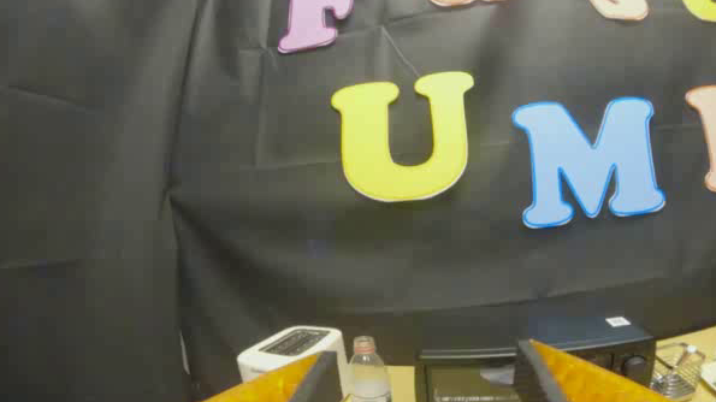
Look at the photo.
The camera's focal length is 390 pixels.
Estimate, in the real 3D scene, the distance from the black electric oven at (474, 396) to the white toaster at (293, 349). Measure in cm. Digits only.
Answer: 33.5
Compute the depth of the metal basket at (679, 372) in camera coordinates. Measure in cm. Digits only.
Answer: 43.3
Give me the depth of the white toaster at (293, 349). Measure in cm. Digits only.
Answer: 66.1
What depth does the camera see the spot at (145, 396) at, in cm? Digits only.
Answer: 76.2
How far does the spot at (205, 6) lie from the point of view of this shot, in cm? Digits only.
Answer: 116.9
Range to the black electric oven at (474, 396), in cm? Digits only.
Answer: 49.9
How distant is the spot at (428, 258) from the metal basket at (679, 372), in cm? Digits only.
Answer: 62.9
